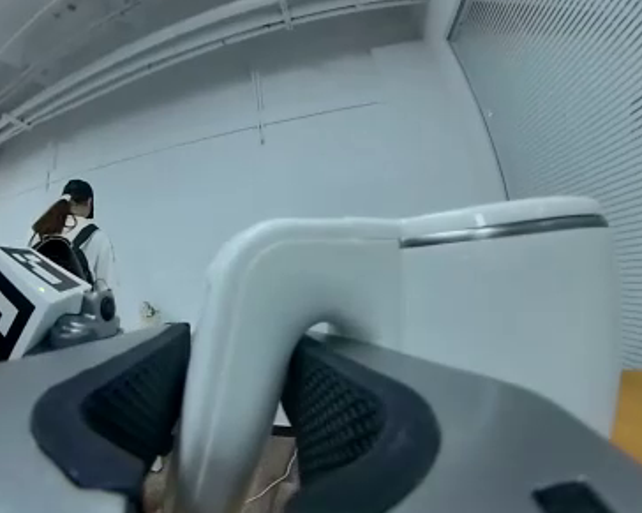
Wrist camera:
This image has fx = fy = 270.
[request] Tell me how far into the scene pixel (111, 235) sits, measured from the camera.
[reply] ~1.75 m
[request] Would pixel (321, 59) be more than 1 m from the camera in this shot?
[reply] Yes
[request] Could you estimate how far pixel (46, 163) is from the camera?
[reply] ~1.79 m
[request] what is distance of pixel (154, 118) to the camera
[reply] ~1.75 m
